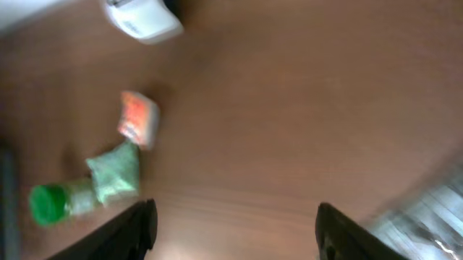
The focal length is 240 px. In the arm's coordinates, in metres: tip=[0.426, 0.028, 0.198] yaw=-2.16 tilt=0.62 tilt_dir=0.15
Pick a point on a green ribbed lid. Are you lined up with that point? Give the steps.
Green ribbed lid: at (47, 197)
Spot straight below the gripper: (304, 161)
Offset right in the picture ≈ -0.390 m
Offset up in the picture ≈ -0.075 m
Picture right, in the arm's axes = (cos(yaw), sin(yaw)) = (cos(-2.16), sin(-2.16)) = (-0.556, -0.831)
Picture up, in the arm's axes = (-sin(yaw), cos(yaw)) = (0.831, -0.556)
Move = offset right × picture right + offset up × picture up = -0.390 × (-0.556, -0.831) + (-0.075) × (0.831, -0.556) = (0.155, 0.366) m
New position = tip + move = (0.426, 0.028) + (0.155, 0.366) = (0.581, 0.394) m
Length of the move = √(0.155² + 0.366²) = 0.397 m
Lined up (within 0.02 m)? 0.397 ≥ 0.02, so no
